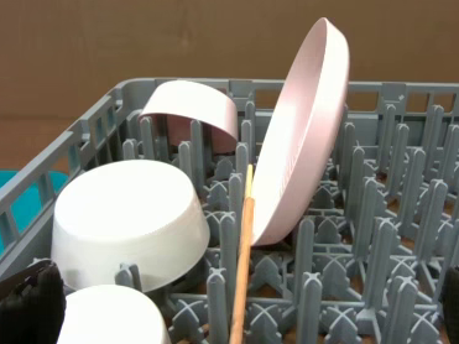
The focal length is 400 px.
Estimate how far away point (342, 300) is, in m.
0.31
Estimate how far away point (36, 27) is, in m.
0.60
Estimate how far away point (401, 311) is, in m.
0.22
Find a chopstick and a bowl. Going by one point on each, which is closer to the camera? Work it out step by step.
Chopstick: pixel (246, 229), depth ≈ 29.5 cm
Bowl: pixel (128, 219), depth ≈ 26.8 cm
Compare the depths: 26.8 < 29.5
Answer: bowl
